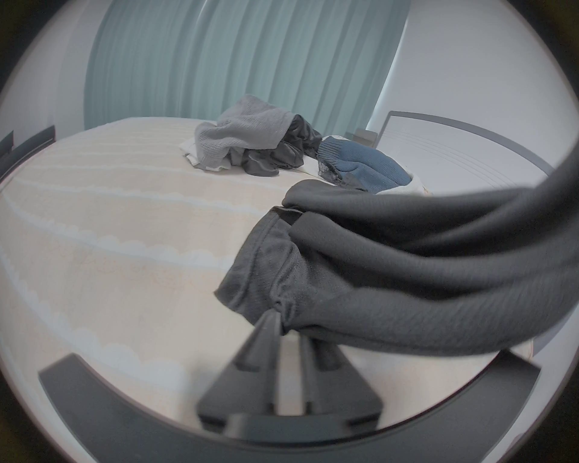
### Compare the depth of the surface at 344,165 and the surface at 376,365; which is closer to the camera? Reply in plain English.
In the depth comparison of the surface at 344,165 and the surface at 376,365, the closer one is the surface at 376,365.

### Tell me the distance between the camera and the surface at 335,210. Reply in plain English.
The estimated depth of the surface at 335,210 from the camera is 11.3 cm.

### Can you estimate how far the surface at 217,361 is from the surface at 344,165? Reply in plain English.
Taking depth into account, the surface at 344,165 and the surface at 217,361 are 38.4 cm apart.

### between the surface at 217,361 and the surface at 313,249 which is further from camera
Reply in plain English.
Between the surface at 217,361 and the surface at 313,249, the object deeper in the scene is the surface at 313,249.

### Could you tell me how far apart the surface at 175,159 and the surface at 335,210 really are? Reply in plain English.
Between the surface at 175,159 and the surface at 335,210, the distance is 29.1 cm.

### Could you estimate how far the surface at 227,292 is from the camera? Reply in plain English.
In camera coordinates, the surface at 227,292 has a depth of 8.9 cm.

### How far into the scene is the surface at 175,159, counting from the camera? Reply in plain English.
The distance between the camera and the surface at 175,159 comes out to 23.0 cm.

